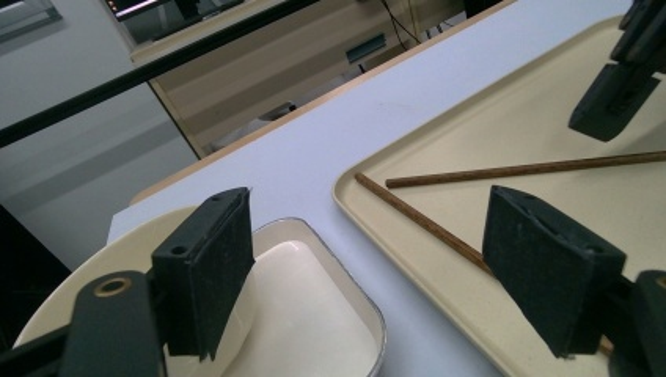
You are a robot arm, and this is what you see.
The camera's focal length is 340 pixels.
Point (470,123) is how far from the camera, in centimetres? Roughly 31.4 cm.
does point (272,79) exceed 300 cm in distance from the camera No
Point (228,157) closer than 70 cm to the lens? Yes
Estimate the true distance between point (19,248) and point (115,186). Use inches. ~14.1 in
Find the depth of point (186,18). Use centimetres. It's about 165.0 cm away.
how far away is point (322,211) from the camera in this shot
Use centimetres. Around 28.7 cm.
